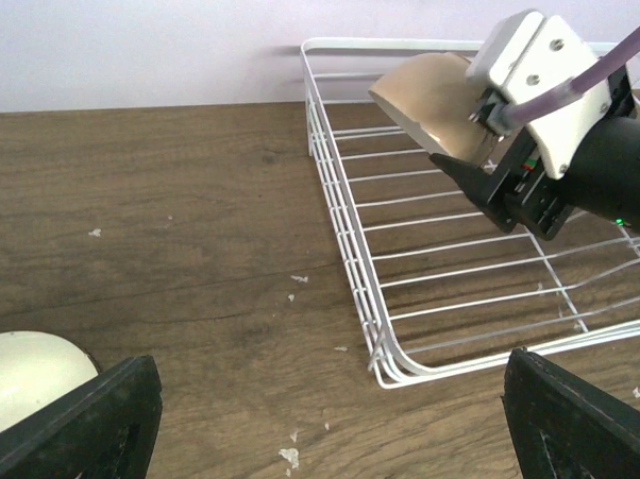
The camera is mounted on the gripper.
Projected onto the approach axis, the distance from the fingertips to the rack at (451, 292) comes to 10 inches.
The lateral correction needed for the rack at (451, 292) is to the right.
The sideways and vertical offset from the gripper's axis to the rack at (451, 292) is 4 inches right and 6 inches down.
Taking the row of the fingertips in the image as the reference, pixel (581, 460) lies below it.
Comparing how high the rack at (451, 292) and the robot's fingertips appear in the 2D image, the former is higher.
